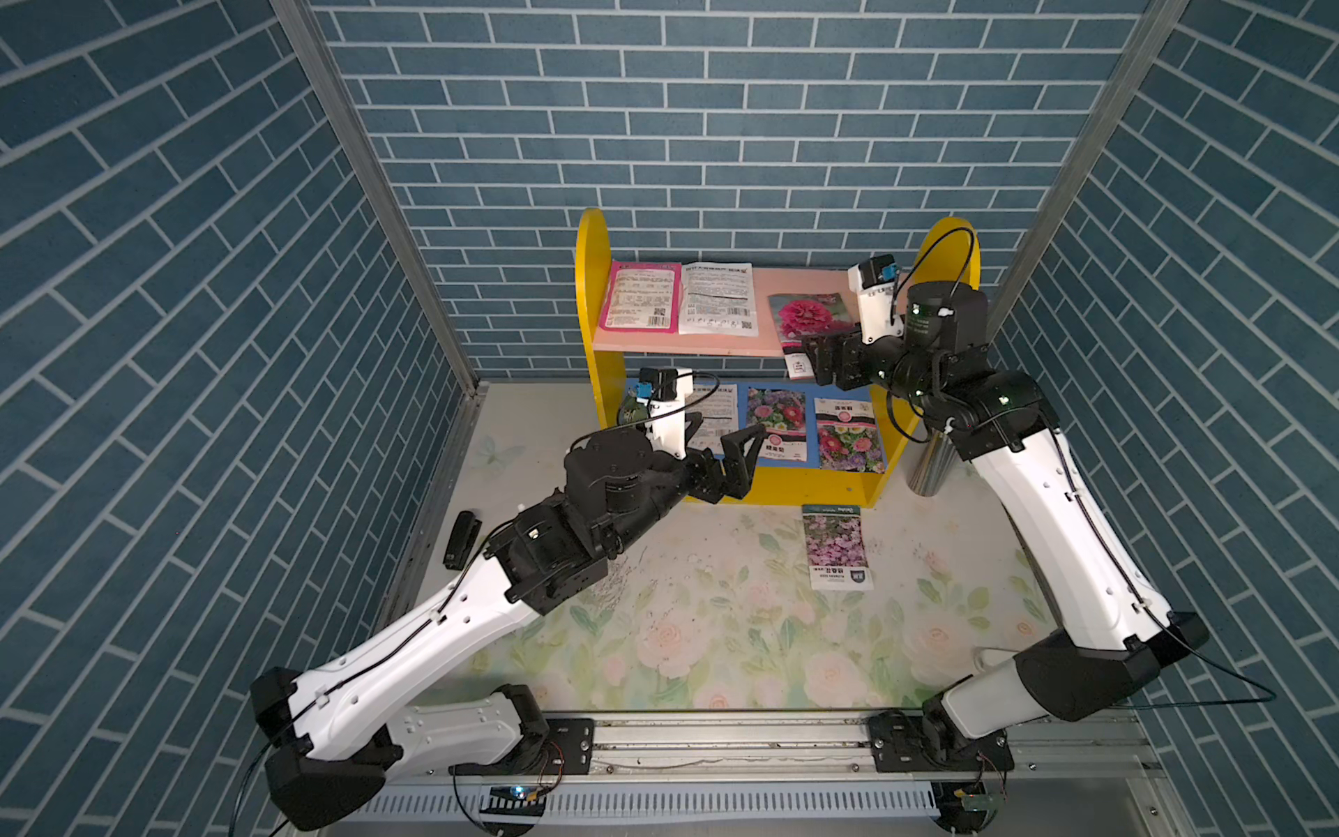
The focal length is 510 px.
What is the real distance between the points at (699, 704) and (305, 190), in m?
0.96
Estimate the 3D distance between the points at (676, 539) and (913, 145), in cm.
80.1
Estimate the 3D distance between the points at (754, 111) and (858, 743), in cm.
98.8
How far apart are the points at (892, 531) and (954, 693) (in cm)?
37.3
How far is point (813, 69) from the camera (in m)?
0.77
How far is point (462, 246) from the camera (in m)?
1.00
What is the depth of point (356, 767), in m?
0.42
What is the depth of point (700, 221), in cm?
96.4
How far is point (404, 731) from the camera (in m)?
0.49
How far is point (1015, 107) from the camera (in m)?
0.81
